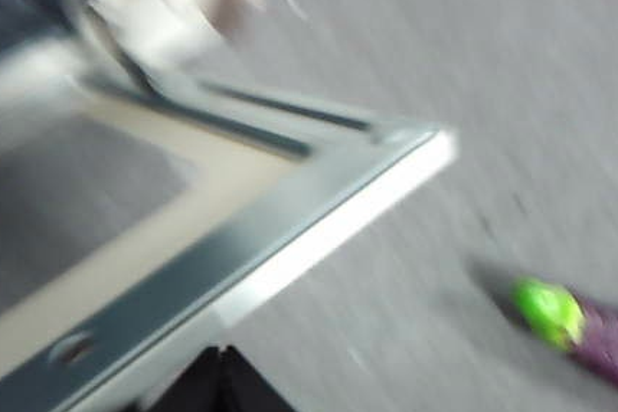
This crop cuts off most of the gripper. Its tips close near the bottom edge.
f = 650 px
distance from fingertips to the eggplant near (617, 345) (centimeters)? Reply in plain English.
The eggplant near (617, 345) lies roughly 28.5 cm from the fingertips.
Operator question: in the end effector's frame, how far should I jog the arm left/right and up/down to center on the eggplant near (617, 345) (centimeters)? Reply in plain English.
The in-plane displacement from the gripper axis to the eggplant near (617, 345) amounts to 19.7 cm right and 9.4 cm down.
